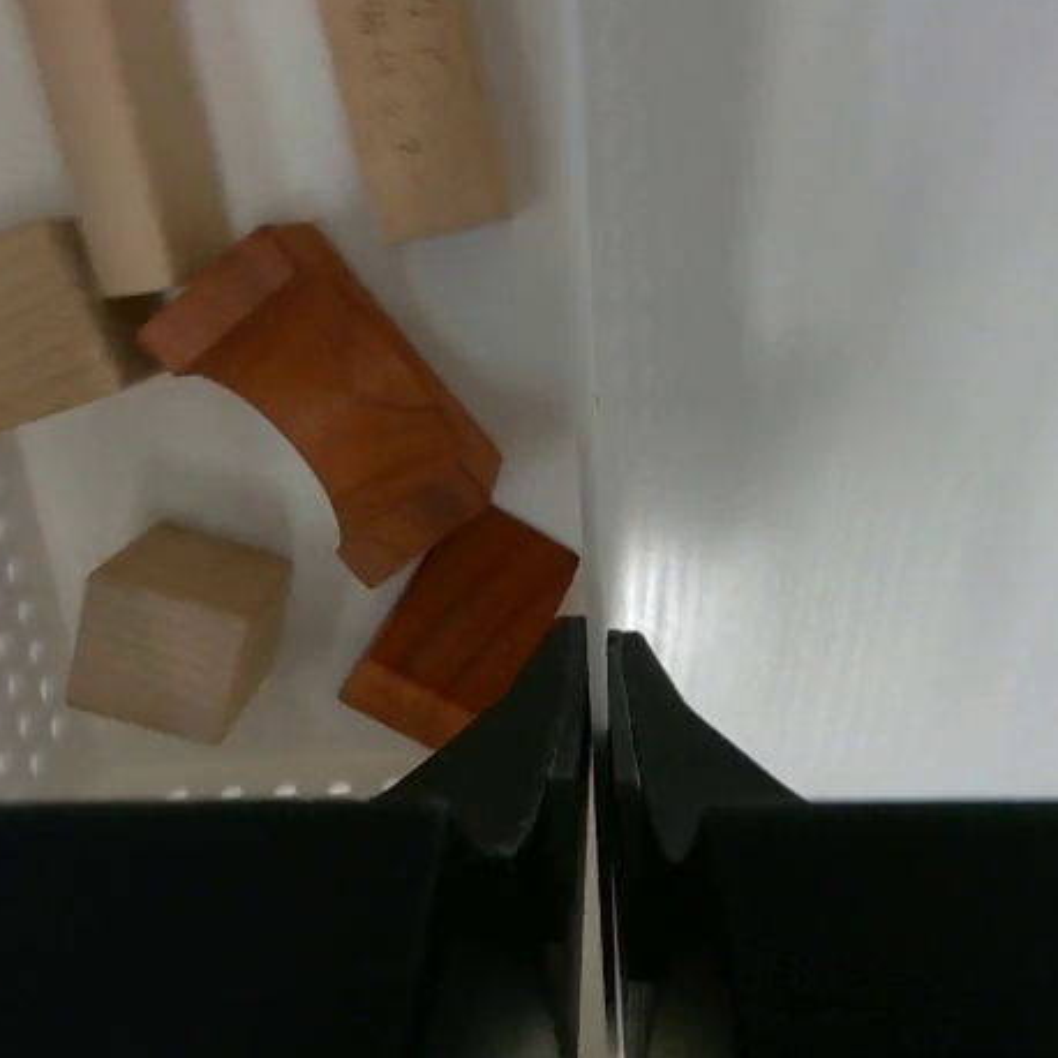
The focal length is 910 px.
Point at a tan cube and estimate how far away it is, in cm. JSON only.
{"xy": [183, 611], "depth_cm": 18.2}
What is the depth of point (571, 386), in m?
0.189
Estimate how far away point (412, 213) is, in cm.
16.0
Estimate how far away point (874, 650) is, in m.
0.208
